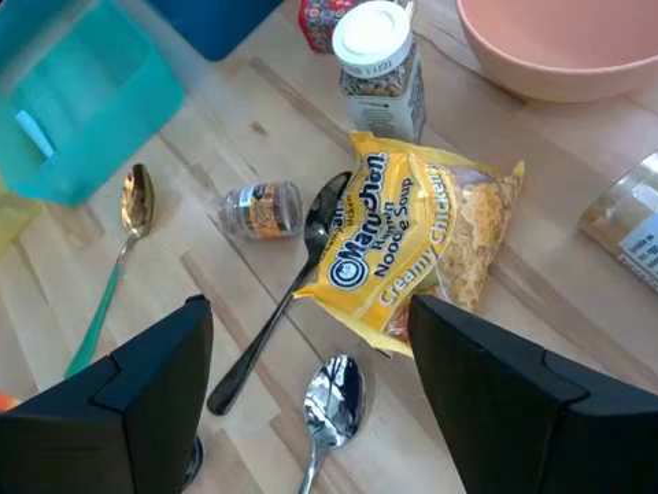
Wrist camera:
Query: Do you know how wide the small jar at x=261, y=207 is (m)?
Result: About 0.039 meters across.
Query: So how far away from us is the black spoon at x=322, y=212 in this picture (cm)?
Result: Approximately 32.3 centimeters.
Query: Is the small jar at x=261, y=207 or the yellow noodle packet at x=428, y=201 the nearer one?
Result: The yellow noodle packet, I think.
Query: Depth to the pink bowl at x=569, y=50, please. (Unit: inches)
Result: Estimated at 12.1 inches.
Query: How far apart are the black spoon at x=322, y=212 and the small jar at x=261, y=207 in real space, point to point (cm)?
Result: Roughly 4.5 centimeters.
